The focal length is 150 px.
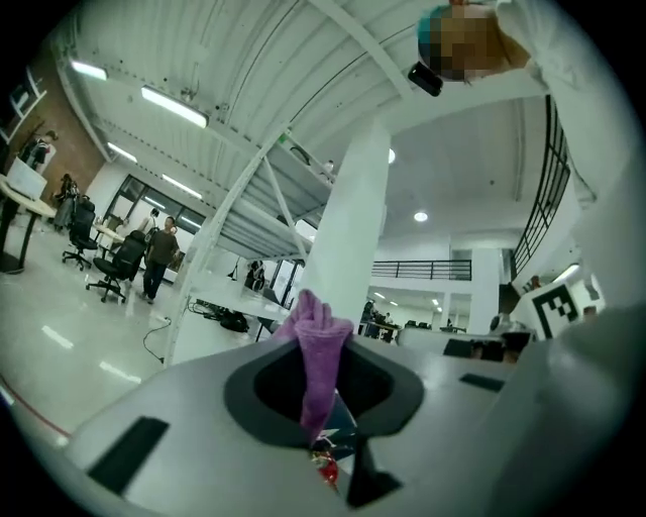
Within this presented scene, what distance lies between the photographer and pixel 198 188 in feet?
10.050

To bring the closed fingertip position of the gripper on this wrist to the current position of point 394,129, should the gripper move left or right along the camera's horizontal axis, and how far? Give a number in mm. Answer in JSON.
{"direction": "right", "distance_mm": 653}

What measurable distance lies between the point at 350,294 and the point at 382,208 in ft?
1.761

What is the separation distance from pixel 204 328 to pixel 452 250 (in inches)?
268.17

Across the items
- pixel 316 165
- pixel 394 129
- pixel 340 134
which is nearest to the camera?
pixel 316 165

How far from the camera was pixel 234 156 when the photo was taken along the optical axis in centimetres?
217.1

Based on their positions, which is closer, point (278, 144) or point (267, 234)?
point (278, 144)

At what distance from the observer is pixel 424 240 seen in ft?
17.755

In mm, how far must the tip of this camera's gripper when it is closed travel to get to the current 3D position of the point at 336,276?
465

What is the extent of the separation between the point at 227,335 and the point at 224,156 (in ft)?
9.619

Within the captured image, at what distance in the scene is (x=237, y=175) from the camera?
2.680 m

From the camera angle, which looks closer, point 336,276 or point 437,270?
point 336,276

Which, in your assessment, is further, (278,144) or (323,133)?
(323,133)

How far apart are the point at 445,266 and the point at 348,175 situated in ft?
18.963

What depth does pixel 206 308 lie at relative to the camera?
4.371ft

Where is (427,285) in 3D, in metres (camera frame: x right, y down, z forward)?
(3.855, 0.997, 4.854)

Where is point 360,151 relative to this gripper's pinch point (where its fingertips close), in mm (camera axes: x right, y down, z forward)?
(240, -721, 721)

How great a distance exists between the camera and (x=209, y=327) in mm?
1012

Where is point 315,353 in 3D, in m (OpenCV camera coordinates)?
(-0.004, 0.059, 0.085)

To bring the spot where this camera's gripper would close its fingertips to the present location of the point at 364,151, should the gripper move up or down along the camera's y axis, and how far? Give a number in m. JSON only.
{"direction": "up", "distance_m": 0.699}

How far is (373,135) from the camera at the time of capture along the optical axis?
863 millimetres

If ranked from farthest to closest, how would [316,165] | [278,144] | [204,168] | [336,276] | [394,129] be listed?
[204,168]
[394,129]
[316,165]
[278,144]
[336,276]

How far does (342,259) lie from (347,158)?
760 millimetres

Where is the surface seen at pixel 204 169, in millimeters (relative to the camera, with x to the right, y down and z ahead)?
(-2608, -1984, 2618)

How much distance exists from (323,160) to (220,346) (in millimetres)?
2321

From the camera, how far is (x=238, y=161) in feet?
7.489

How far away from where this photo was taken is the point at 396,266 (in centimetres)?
607.5
